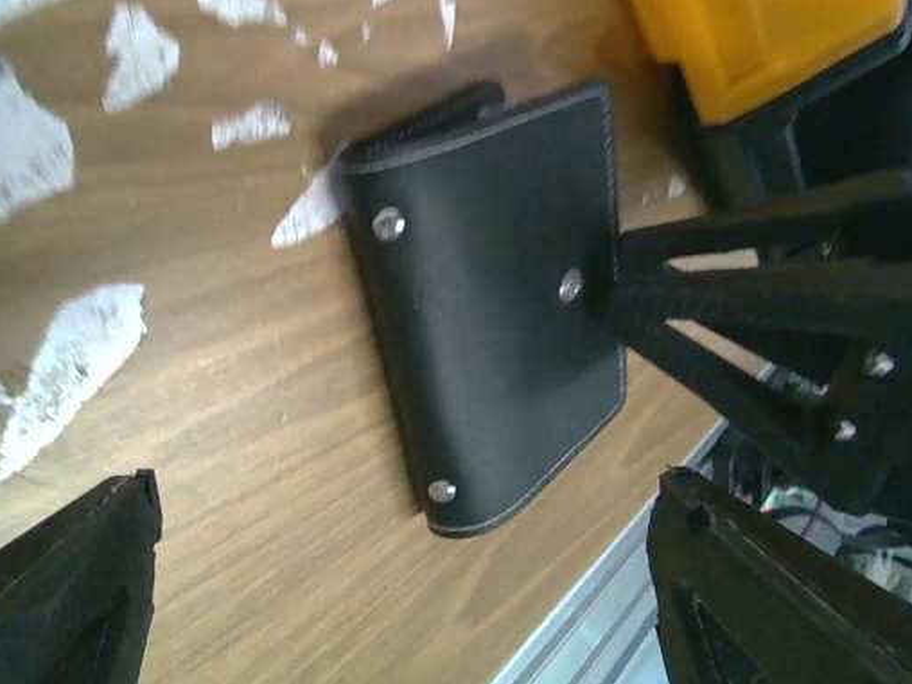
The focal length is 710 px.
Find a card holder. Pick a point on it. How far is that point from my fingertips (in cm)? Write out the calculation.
Where the fingertips would meet: at (401, 515), depth ≈ 9.5 cm
Card holder: at (483, 200), depth ≈ 16.5 cm
Forward = object depth - fingertip depth = 16.5 - 9.5 = 7.0 cm
Right of the fingertips ≈ 2.0 cm
Down from the fingertips ≈ -4.9 cm
Straight-line distance = √(forward² + right² + down²) = √(7.0² + 2.0² + (-4.9)²) = 8.8 cm
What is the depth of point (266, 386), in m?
0.15
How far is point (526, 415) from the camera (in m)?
0.19
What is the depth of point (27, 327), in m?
0.11
